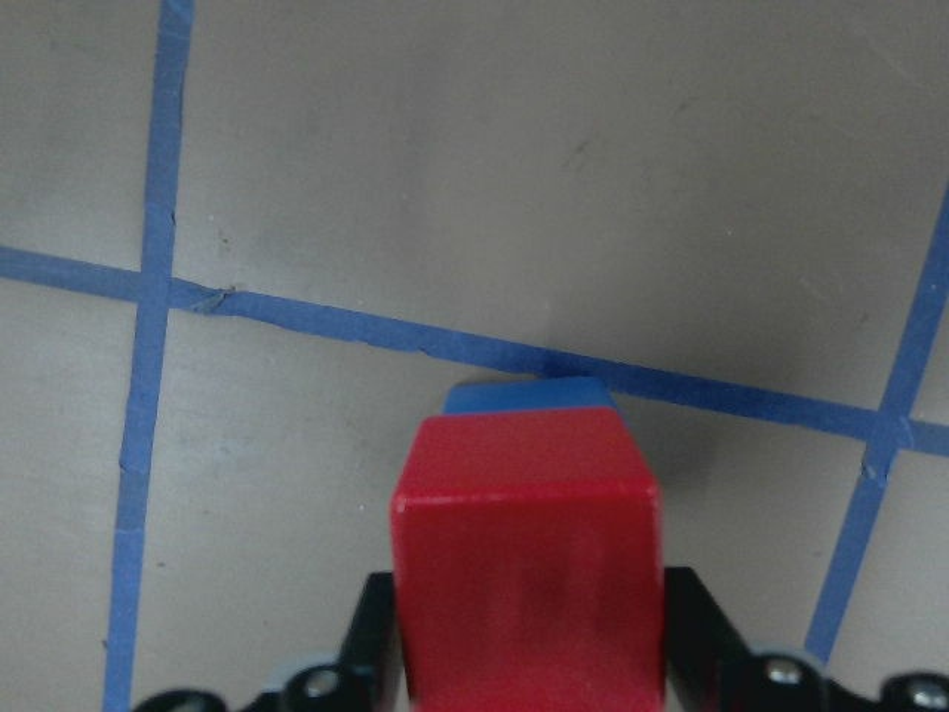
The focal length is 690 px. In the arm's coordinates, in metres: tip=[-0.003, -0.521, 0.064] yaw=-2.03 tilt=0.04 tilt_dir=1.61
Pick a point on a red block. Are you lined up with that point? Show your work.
Red block: at (528, 570)
Going straight down, the gripper lands at: (528, 604)
Offset right in the image ≈ -0.001 m
Offset up in the image ≈ 0.021 m
Image right, in the arm's axes = (cos(yaw), sin(yaw)) = (cos(-2.03), sin(-2.03)) = (-0.443, -0.896)
Image up, in the arm's axes = (-sin(yaw), cos(yaw)) = (0.896, -0.443)
Move = offset right * image right + offset up * image up = -0.001 * (-0.443, -0.896) + 0.021 * (0.896, -0.443) = (0.019, -0.008) m
Target = tip + move = (-0.003, -0.521) + (0.019, -0.008) = (0.016, -0.529) m
Length of the move = sqrt(0.019^2 + (-0.008)^2) = 0.021 m
Lined up (within 0.02 m)? 0.021 >= 0.02, so no
